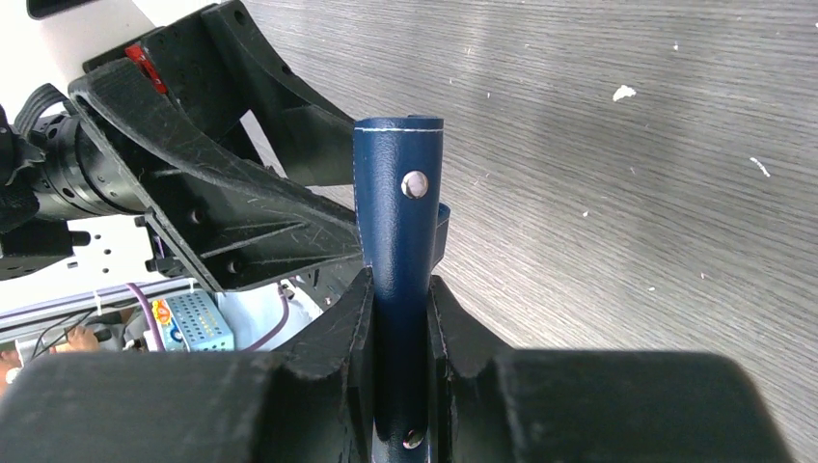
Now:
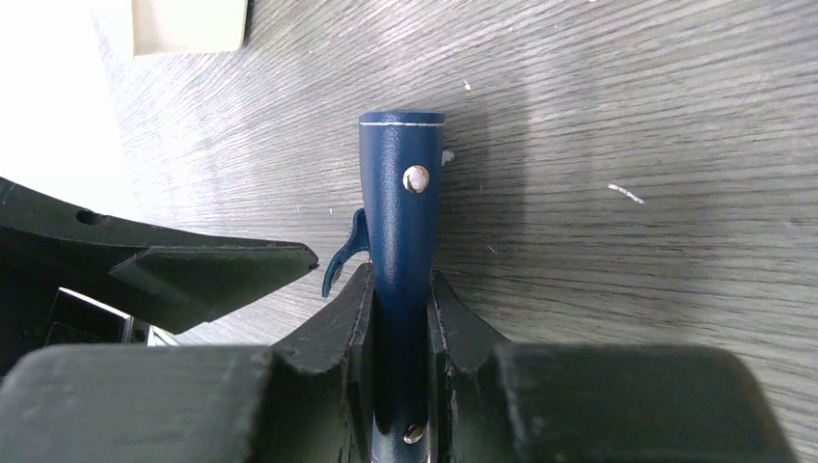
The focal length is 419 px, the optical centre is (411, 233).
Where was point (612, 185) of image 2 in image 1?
[753, 159]
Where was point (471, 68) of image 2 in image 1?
[690, 32]
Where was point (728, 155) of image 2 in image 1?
out of view
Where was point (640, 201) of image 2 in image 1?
[768, 175]
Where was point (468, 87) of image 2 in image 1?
[680, 45]
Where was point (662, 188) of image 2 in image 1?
[792, 172]
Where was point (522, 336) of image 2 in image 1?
[630, 233]
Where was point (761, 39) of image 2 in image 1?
out of view
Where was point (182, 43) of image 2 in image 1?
out of view
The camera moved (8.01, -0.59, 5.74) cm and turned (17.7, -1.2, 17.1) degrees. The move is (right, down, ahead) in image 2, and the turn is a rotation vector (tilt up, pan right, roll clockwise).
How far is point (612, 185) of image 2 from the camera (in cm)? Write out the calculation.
Same point in image 1: (753, 159)
Lens distortion: small
Corrected for the turn = (753, 159) rotated by (-17.7, 1.2, -17.1) degrees = (736, 191)
Parallax in x = 736 - 612 = 124 px
Pixels from centre = 736 - 411 = 325 px
Depth = (focal length * move right - pixels from centre * move ahead) / parallax = (419 * 8.01 - 325 * 5.74) / 124 = (3356.19 - 1865.5) / 124 = 1490.69 / 124 = 12.0 cm
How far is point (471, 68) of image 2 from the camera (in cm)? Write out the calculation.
Same point in image 1: (690, 32)
Lens distortion: small
Corrected for the turn = (690, 32) rotated by (-17.7, 1.2, -17.1) degrees = (623, 107)
Parallax in x = 623 - 471 = 152 px
Pixels from centre = 623 - 411 = 212 px
Depth = (focal length * move right - pixels from centre * move ahead) / parallax = (419 * 8.01 - 212 * 5.74) / 152 = (3356.19 - 1216.88) / 152 = 2139.31 / 152 = 14.1 cm
